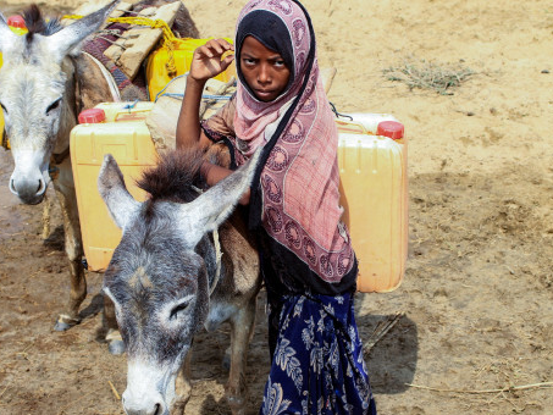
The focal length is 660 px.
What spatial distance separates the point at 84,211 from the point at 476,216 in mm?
3610

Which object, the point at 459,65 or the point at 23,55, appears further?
the point at 459,65

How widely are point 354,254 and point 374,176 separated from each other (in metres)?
0.38

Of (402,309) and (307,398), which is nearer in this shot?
(307,398)

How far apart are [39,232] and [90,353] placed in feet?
6.23

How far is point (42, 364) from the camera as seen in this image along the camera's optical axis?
4.23 meters

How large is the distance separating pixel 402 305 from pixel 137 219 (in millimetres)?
2789

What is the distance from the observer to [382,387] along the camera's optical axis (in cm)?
400

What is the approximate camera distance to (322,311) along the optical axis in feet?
9.35

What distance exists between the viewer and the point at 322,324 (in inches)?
112

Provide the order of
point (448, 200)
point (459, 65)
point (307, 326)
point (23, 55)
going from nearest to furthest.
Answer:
1. point (307, 326)
2. point (23, 55)
3. point (448, 200)
4. point (459, 65)

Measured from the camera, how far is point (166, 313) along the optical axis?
2284mm

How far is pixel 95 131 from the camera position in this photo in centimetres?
324

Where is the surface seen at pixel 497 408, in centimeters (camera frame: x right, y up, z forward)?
(124, -113, 381)

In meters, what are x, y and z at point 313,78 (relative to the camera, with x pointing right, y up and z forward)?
(0.14, 0.51, 2.63)

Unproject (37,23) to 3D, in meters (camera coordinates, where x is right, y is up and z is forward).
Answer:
(-1.48, 1.14, 4.01)

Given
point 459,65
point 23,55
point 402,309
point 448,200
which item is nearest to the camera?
point 23,55

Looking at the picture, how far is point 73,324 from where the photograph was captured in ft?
15.2

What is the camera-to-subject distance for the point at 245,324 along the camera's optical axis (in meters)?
3.12

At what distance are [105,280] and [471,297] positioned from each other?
319cm

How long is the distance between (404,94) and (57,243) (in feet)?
14.3

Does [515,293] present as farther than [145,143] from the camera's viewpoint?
Yes

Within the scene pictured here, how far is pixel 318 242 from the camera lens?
2.67 metres
